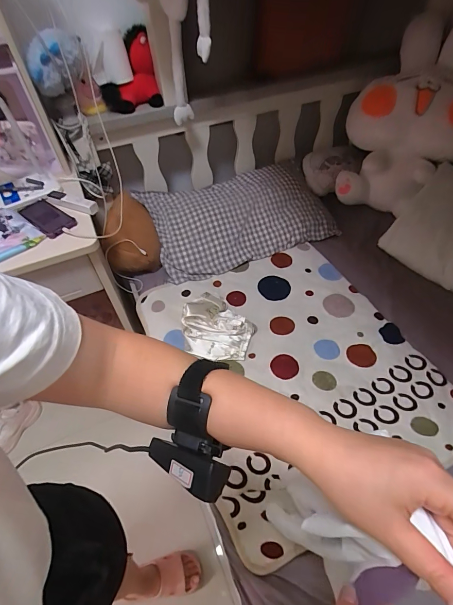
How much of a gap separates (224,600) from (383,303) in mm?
1045

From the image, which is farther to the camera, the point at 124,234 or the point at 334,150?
the point at 334,150

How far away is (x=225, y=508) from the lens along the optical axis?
71.5cm

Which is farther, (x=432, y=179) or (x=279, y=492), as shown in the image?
(x=432, y=179)

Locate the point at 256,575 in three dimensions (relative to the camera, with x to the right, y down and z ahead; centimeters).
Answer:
(6.1, 55.0, 66.2)

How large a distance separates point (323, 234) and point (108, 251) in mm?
812

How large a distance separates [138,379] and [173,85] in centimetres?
105.6

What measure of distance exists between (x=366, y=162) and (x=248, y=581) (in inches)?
55.35

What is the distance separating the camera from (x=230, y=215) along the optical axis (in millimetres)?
1210

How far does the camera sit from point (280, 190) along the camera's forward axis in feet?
4.277

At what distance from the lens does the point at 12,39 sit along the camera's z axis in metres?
0.767

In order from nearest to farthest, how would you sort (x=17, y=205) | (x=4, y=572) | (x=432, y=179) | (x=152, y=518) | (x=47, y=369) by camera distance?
(x=4, y=572)
(x=47, y=369)
(x=17, y=205)
(x=152, y=518)
(x=432, y=179)

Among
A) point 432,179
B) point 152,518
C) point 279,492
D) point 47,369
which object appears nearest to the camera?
point 47,369

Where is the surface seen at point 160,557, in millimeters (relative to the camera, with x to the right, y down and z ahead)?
(-198, 760, 979)

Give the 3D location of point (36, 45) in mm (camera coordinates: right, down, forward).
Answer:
(-475, -642, 818)

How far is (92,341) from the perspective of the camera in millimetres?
278

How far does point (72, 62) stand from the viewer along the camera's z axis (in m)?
0.876

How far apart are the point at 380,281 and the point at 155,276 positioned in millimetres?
825

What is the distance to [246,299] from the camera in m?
1.126

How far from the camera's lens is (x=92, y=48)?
3.297 feet

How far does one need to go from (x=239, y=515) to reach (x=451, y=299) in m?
0.930

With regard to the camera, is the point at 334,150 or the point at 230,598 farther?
the point at 334,150

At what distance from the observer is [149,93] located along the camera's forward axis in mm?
1085
